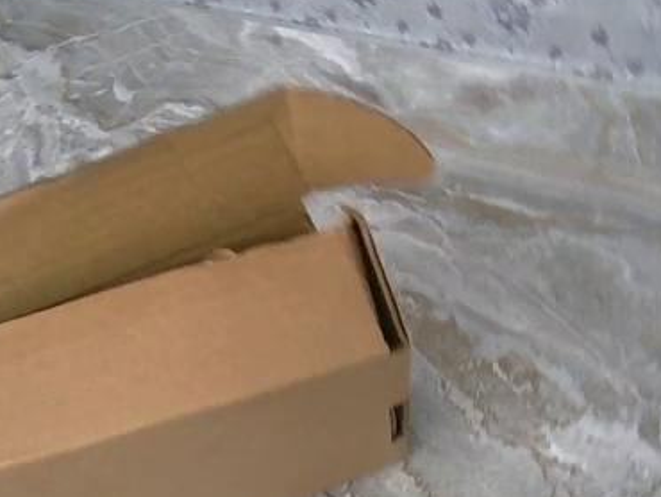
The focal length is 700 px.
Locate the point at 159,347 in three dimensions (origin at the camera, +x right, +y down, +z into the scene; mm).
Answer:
(-52, 31, 210)

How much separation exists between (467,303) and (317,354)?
0.20 m

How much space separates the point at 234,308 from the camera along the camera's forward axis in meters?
0.21

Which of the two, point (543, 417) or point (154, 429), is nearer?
point (154, 429)

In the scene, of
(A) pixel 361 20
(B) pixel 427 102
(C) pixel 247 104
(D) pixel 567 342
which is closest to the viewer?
(C) pixel 247 104

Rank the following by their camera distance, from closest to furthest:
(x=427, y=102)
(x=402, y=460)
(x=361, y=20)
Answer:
(x=402, y=460), (x=427, y=102), (x=361, y=20)

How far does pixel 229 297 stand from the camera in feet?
0.71

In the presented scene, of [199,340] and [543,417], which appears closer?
[199,340]

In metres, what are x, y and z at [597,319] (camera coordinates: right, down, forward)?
(0.141, 0.038, 0.372)

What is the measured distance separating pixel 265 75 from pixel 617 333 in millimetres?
318

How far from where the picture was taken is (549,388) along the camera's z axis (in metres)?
0.35

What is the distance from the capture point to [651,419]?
0.34 metres

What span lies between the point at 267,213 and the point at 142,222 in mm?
40

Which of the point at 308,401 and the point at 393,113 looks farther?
the point at 393,113

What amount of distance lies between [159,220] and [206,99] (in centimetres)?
34.7

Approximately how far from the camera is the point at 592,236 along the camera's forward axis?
40.3cm

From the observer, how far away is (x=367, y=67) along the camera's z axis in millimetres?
524

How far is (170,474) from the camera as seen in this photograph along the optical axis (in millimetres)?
240

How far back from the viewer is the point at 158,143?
0.20 m

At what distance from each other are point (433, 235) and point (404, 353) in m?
0.22

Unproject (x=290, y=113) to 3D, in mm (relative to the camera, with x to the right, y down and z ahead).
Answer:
(-12, -38, 204)

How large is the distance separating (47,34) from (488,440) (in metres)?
0.53

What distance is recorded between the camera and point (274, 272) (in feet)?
0.72
